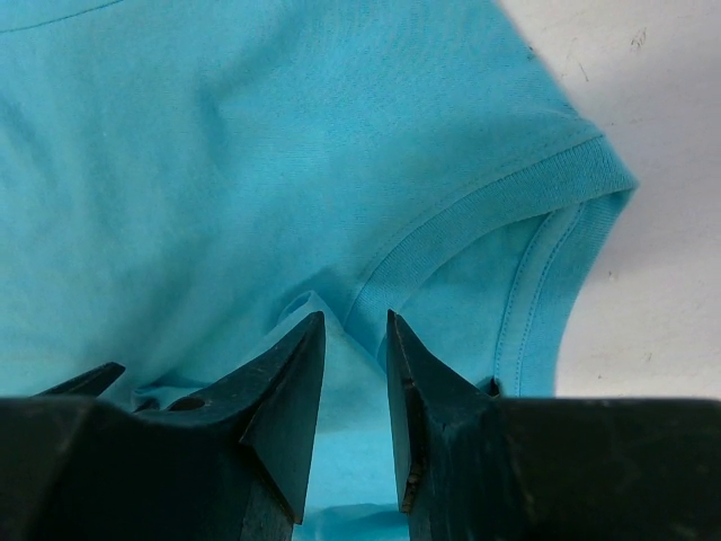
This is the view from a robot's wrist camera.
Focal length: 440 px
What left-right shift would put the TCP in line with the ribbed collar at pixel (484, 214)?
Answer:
right 0.04 m
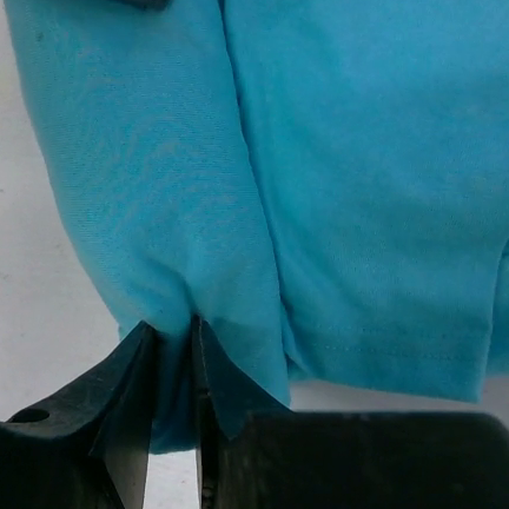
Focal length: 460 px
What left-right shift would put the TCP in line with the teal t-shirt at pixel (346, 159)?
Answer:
right 0.05 m
